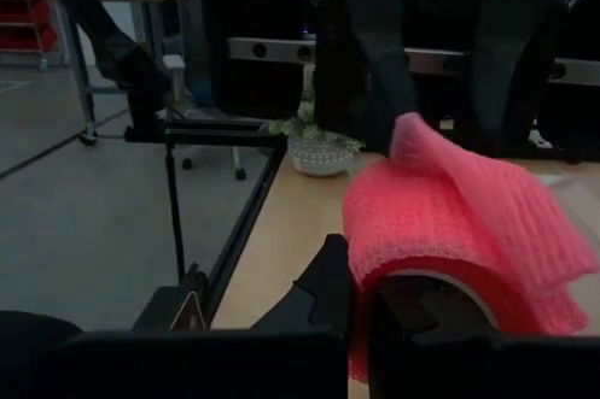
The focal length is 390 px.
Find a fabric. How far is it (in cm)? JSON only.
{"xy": [466, 236], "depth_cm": 7.8}
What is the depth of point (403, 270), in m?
0.077
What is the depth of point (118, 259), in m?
1.581
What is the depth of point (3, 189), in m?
2.107
